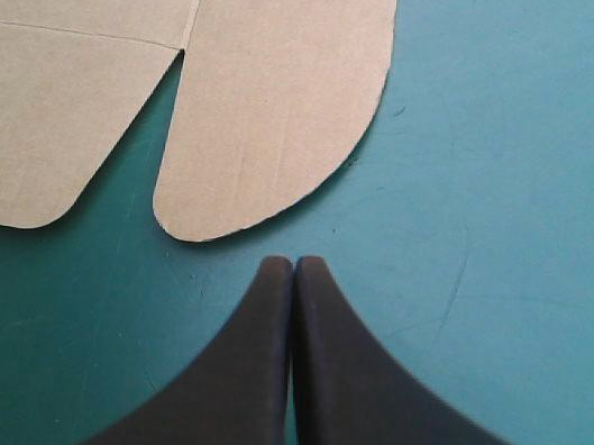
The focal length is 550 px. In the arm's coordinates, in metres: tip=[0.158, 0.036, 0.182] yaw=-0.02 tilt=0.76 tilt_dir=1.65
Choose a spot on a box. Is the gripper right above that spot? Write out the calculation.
Box: pixel (265, 75)
Where the gripper would land: (311, 334)
Gap right in the image ≈ -0.021 m
Gap up in the image ≈ 0.116 m
Image right, in the arm's axes = (cos(yaw), sin(yaw)) = (cos(-0.02), sin(-0.02)) = (1.000, -0.020)
Image up, in the arm's axes = (-sin(yaw), cos(yaw)) = (0.020, 1.000)
Move = gap right * image right + gap up * image up = -0.021 * (1.000, -0.020) + 0.116 * (0.020, 1.000) = (-0.019, 0.116) m
New position = tip + move = (0.158, 0.036) + (-0.019, 0.116) = (0.139, 0.152) m
Length of the move = sqrt((-0.019)^2 + 0.116^2) = 0.118 m
Lined up (within 0.02 m)? 0.118 >= 0.02, so no
